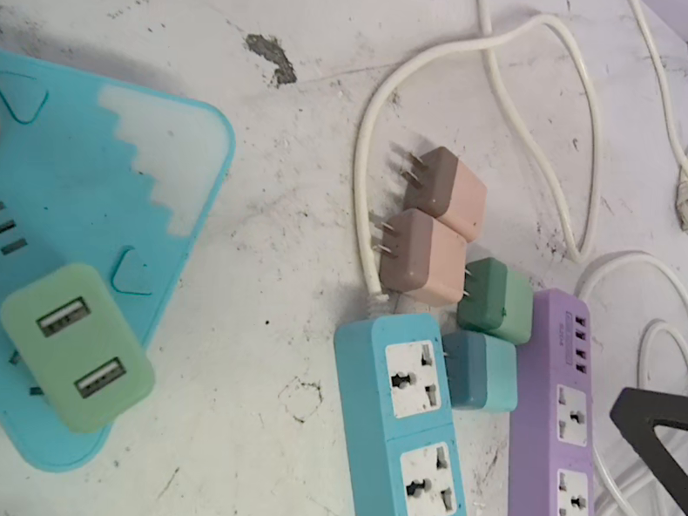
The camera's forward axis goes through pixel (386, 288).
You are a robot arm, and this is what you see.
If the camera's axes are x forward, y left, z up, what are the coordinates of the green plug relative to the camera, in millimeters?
[158, 80, -16]
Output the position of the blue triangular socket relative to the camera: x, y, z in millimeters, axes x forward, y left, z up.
[199, 107, 28]
